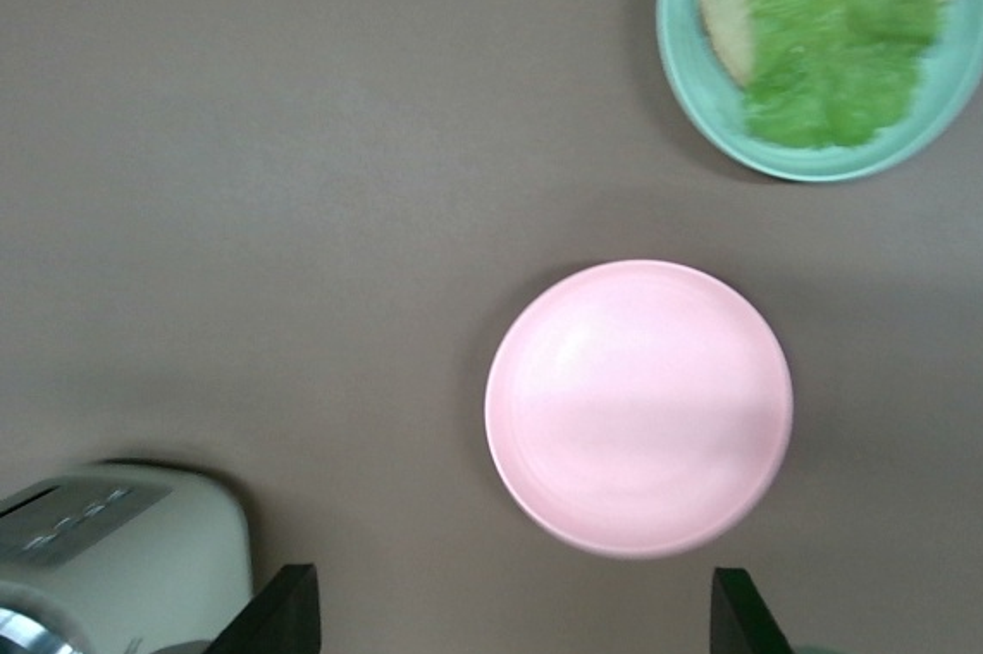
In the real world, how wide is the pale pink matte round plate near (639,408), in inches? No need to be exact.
8 in
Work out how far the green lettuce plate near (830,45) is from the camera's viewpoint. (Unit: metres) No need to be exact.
0.39 m
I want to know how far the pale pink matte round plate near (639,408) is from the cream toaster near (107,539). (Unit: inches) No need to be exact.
13 in
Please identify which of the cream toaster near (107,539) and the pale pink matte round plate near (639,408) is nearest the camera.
The cream toaster
